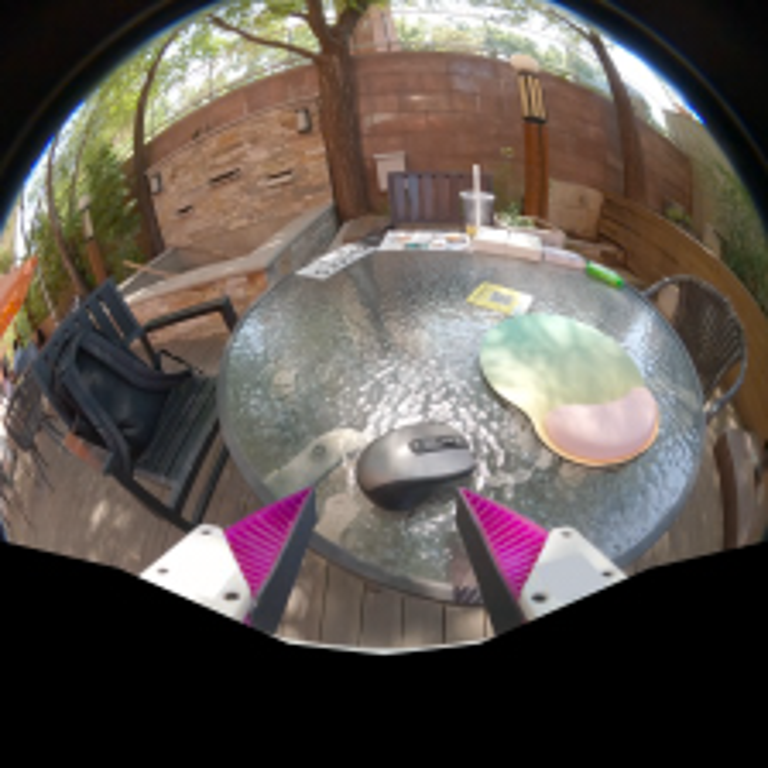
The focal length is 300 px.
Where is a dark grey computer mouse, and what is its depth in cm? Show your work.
Location: (402, 468)
Endpoints: (394, 432), (430, 491)
Apparent size = √((430 - 394)² + (491 - 432)²) = 69 px
Physical size ≈ 5.2 cm
Depth = focal length × physical size / apparent size = 300 × 5.2 / 69 = 22.6 cm
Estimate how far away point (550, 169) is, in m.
2.426
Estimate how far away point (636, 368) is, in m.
0.289
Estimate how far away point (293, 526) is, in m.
0.104
